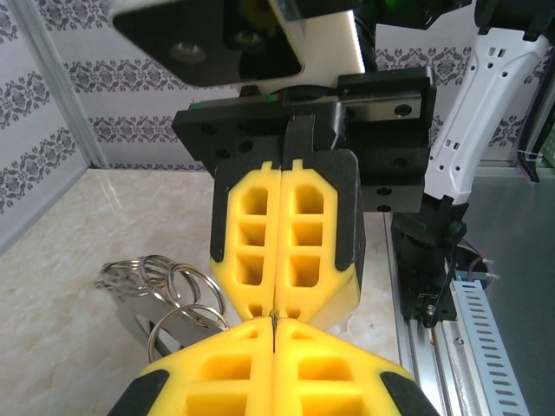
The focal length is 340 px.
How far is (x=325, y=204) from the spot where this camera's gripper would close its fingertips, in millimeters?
43

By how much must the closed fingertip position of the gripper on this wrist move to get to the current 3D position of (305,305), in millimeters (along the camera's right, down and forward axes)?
(10, -5, 12)

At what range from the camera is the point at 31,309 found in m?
0.535

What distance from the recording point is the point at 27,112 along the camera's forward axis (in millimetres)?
727

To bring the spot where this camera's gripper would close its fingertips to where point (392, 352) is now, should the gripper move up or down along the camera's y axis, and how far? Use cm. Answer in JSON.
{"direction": "down", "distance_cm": 14.8}

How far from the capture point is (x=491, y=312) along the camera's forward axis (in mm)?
465

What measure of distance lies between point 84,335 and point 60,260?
0.631ft

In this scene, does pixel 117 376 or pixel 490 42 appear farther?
pixel 117 376

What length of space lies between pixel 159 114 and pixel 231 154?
2.418ft

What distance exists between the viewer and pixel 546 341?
429 mm

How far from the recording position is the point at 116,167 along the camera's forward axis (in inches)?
36.82

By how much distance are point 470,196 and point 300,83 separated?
645mm

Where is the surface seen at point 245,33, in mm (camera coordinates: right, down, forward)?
(-7, -47, 90)

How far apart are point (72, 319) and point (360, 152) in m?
0.541

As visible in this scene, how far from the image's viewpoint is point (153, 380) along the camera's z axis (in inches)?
2.42

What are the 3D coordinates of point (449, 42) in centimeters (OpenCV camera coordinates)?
(31.7, -30.1, 60.2)

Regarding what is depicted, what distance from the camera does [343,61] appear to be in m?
0.117

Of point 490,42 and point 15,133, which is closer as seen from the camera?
point 490,42

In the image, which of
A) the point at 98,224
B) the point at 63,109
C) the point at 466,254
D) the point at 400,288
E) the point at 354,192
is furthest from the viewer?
the point at 63,109

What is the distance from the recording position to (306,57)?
11.2 centimetres

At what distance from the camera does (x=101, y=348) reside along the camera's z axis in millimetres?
474

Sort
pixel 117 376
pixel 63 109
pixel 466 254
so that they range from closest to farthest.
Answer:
pixel 117 376, pixel 466 254, pixel 63 109

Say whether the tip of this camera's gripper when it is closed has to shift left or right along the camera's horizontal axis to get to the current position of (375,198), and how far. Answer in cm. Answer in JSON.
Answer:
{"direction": "right", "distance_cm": 4.7}

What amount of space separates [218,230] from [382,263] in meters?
0.477

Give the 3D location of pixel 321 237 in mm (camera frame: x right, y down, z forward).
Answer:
(17, 9, 114)

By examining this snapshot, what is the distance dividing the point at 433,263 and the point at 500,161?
0.392 metres
